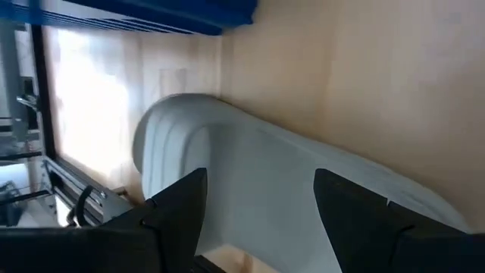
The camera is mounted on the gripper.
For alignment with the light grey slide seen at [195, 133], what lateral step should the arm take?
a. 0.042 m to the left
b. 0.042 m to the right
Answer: a. 0.042 m to the left
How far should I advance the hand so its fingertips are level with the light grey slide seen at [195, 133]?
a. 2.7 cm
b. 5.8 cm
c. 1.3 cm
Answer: b. 5.8 cm
